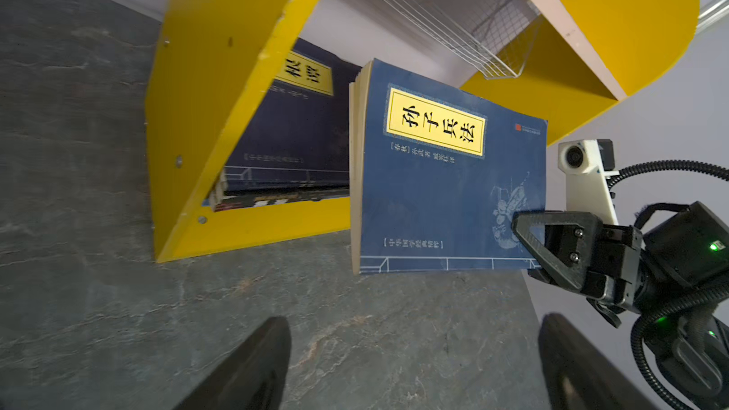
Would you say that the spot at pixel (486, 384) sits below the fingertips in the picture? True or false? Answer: True.
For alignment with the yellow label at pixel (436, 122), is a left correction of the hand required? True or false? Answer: False
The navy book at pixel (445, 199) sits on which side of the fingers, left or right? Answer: Right, that's it.
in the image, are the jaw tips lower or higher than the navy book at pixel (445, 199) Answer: In the image, the jaw tips appear lower than the navy book at pixel (445, 199).
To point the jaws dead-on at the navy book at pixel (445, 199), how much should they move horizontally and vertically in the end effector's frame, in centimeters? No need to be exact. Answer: Move the gripper 3 centimeters right and 4 centimeters down.
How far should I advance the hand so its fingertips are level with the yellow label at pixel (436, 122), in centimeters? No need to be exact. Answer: Something like 16 centimeters.
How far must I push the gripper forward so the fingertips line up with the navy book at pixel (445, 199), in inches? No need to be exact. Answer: Around 5 inches forward.
